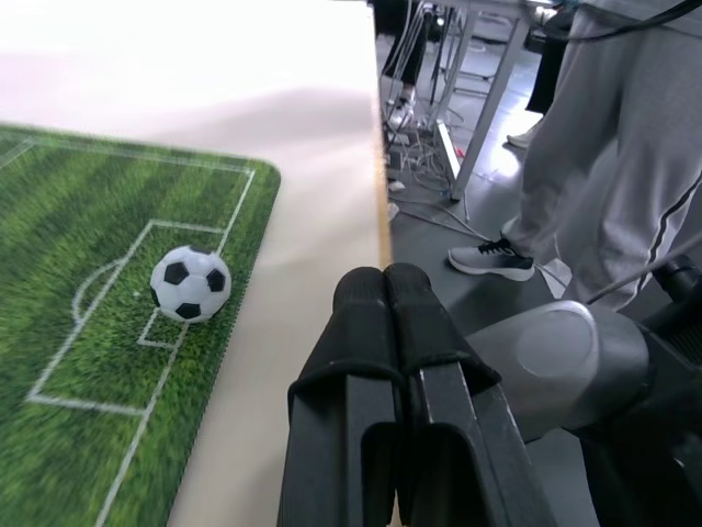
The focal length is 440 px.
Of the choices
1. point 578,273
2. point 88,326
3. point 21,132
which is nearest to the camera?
point 88,326

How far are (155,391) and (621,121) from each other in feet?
3.280

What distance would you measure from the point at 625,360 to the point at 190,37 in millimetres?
417

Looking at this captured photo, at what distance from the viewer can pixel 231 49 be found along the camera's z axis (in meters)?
0.354

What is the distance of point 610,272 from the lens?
0.946 meters

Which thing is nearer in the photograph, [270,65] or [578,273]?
[270,65]

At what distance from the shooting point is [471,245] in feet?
4.531

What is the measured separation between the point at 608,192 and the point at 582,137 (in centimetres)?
13.7

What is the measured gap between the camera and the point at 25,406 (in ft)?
0.353

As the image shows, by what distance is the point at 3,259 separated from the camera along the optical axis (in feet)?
0.477

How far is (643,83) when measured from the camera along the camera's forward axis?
779 mm

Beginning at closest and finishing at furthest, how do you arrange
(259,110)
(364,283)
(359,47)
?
1. (364,283)
2. (259,110)
3. (359,47)

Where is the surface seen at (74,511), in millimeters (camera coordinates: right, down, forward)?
(-59, 53, 91)

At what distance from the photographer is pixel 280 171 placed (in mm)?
213

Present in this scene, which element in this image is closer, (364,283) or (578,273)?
(364,283)

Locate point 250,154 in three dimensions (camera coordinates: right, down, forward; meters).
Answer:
(-0.052, -0.057, 0.223)

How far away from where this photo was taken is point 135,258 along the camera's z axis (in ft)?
0.503

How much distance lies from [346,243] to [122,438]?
4.07 inches

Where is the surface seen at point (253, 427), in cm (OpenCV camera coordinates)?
(-2.5, 4.2, 11.2)

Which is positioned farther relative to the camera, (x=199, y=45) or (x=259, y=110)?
(x=199, y=45)

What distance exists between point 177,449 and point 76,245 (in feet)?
0.303

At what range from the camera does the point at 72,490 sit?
0.311ft

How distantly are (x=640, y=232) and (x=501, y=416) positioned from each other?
3.285 ft
